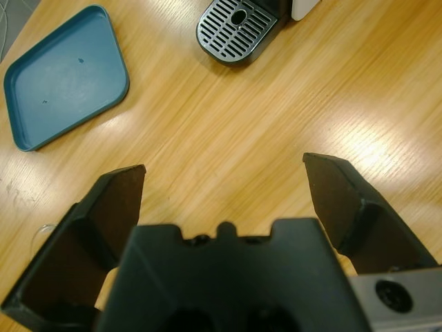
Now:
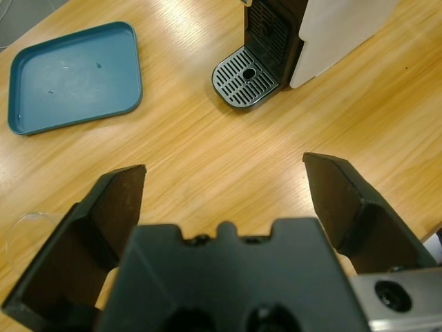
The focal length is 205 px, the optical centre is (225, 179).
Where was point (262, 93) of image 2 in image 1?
[259, 36]
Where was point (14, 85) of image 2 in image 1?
[11, 104]
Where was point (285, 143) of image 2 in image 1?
[300, 92]
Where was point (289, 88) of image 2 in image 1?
[293, 22]
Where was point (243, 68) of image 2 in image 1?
[230, 13]
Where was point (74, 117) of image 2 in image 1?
[72, 121]
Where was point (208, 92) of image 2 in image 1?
[198, 54]
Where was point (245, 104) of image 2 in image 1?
[241, 56]
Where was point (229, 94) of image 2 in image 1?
[220, 49]
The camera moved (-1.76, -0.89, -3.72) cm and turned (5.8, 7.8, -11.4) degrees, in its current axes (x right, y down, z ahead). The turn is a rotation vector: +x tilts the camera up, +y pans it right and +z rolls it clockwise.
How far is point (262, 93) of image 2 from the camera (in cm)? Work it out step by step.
In image 1: (259, 36)
Lens distortion: small
Without the rotation = (259, 36) rotated by (-5.8, -7.8, 11.4) degrees = (253, 73)
Parallax in y = 73 - 93 = -20 px
Pixels from centre = 73 - 179 = -106 px
Depth = (focal length × move down - pixels from centre × move ahead) / parallax = (205 × (-0.89) - (-106) × (-3.72)) / (-20) = (-182.45 - 394.32) / (-20) = -576.77 / (-20) = 28.8 cm
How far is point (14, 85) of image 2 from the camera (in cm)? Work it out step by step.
In image 1: (11, 104)
Lens distortion: too large to triangulate
Depth by eye ≈ 34.9 cm
